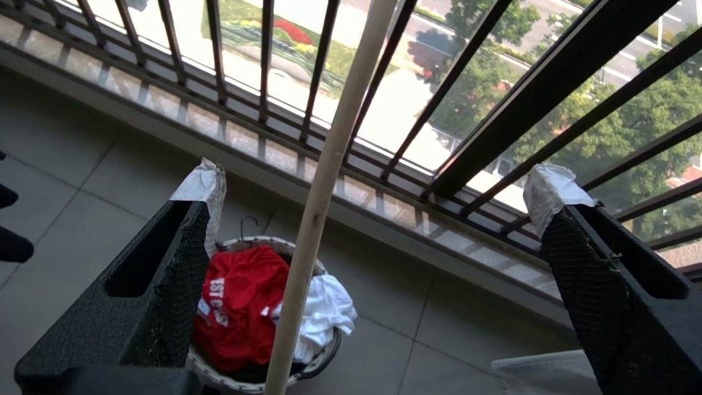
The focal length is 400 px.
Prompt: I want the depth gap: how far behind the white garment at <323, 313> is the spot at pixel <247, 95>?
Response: 18.2 cm

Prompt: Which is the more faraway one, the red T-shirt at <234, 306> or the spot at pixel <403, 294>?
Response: the spot at pixel <403, 294>

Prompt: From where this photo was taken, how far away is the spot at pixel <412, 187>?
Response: 112.0 cm

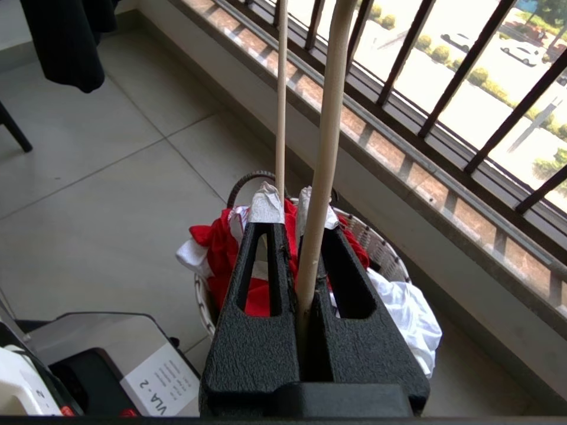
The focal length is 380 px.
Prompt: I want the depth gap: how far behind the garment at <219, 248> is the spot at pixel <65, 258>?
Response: 34.3 cm

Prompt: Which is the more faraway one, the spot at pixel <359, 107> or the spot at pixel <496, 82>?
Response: the spot at pixel <359, 107>

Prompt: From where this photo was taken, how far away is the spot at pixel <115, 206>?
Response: 104.3 cm

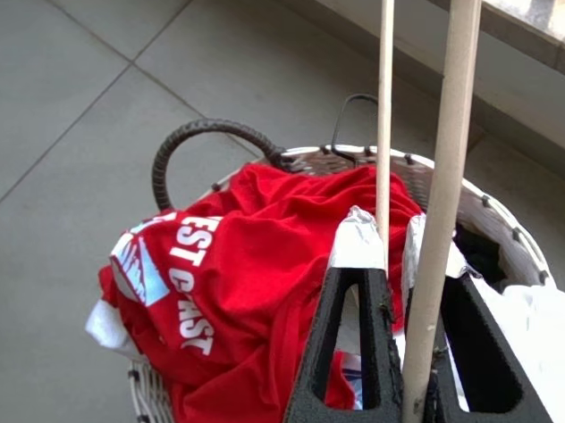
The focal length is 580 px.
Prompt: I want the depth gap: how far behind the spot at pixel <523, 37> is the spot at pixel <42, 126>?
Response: 50.4 cm

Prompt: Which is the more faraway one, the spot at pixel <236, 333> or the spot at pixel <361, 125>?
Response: the spot at pixel <361, 125>

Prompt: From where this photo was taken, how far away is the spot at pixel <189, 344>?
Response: 42.4 cm

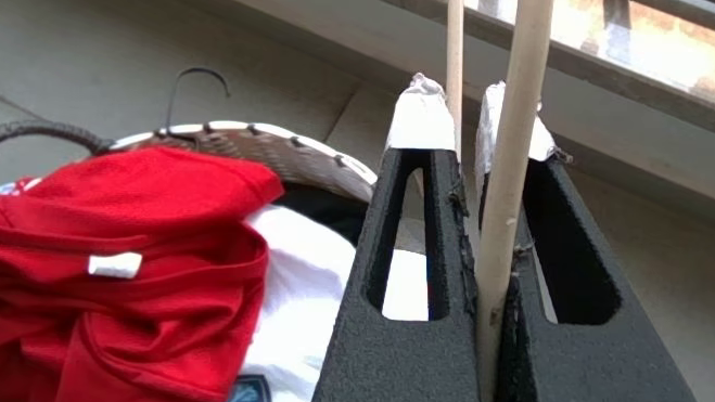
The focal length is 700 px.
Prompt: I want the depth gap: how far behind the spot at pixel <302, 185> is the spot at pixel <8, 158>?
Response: 39.4 cm

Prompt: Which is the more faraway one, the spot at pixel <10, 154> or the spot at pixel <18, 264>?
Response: the spot at pixel <10, 154>

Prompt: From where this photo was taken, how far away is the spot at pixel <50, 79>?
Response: 99.8 cm

